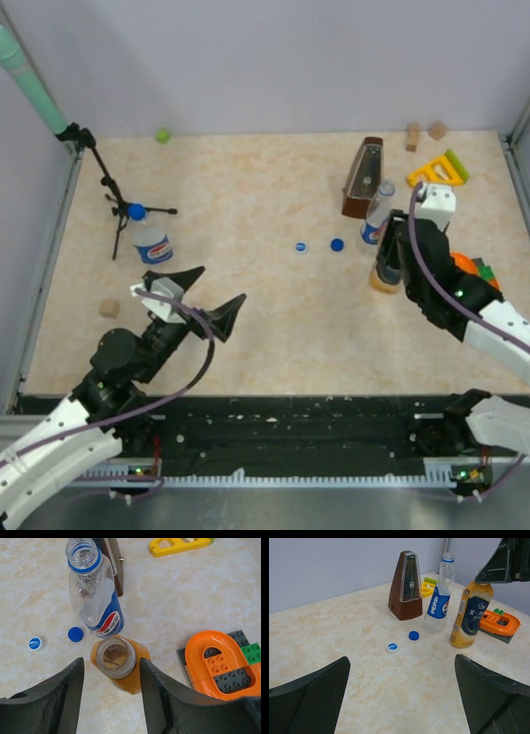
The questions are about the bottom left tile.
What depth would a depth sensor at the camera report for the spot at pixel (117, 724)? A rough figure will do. About 0.31 metres.
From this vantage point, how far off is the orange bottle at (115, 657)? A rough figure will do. About 0.16 metres.
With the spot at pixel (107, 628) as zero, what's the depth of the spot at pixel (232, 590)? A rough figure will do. About 0.13 metres.
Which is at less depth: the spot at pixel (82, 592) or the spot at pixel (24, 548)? The spot at pixel (82, 592).
